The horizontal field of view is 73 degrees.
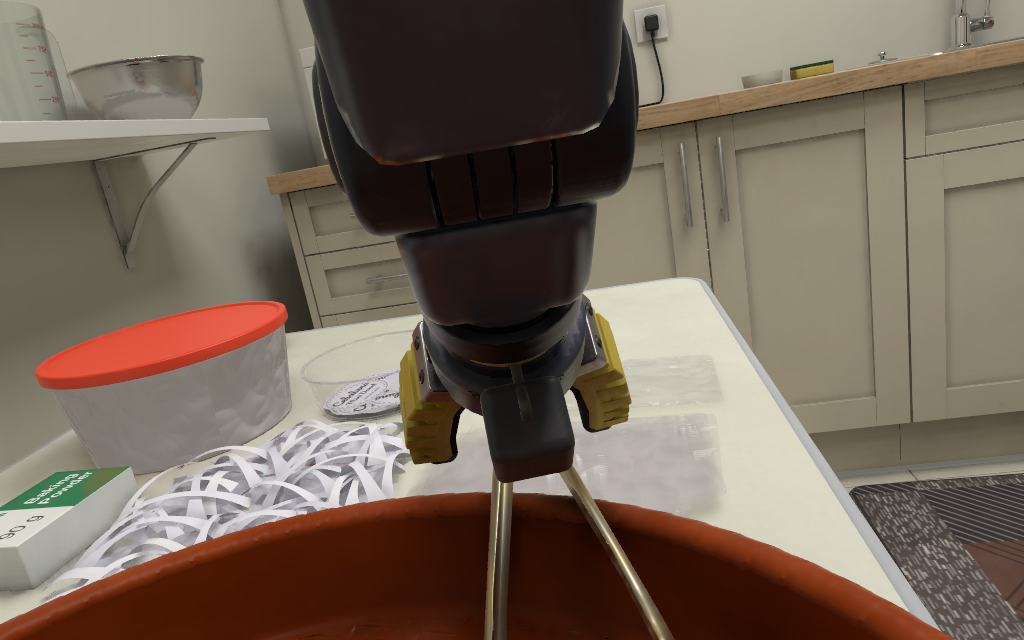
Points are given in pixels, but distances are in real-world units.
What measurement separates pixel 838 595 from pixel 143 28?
155.0 centimetres

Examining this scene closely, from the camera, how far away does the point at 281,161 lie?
6.130 ft

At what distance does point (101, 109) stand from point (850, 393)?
1.52m

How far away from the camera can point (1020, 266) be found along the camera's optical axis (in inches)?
55.97

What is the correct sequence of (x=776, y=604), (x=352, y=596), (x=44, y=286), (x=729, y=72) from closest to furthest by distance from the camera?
1. (x=776, y=604)
2. (x=352, y=596)
3. (x=44, y=286)
4. (x=729, y=72)

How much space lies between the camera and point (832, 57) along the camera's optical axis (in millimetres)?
1869

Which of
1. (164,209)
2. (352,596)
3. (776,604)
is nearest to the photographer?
(776,604)

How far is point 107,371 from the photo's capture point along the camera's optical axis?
480 millimetres

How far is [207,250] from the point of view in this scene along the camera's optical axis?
4.817 feet

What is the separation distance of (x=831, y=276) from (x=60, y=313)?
4.657 ft

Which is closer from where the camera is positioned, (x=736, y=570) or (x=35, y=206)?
(x=736, y=570)

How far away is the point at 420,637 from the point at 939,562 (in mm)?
1361

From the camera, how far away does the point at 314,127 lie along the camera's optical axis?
207.3 cm

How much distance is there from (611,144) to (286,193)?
5.021 feet

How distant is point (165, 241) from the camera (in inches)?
52.51

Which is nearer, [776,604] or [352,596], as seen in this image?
[776,604]

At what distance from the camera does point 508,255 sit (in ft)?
0.47

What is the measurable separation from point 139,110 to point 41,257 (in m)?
0.26

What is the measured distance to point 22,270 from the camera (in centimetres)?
100.2

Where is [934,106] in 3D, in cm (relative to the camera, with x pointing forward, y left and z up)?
(135.6, -82.1, 41.5)

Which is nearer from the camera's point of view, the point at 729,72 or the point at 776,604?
the point at 776,604

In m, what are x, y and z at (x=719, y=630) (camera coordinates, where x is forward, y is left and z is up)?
(0.242, -0.072, -0.108)

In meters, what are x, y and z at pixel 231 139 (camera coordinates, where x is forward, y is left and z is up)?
(1.628, 0.654, 0.421)
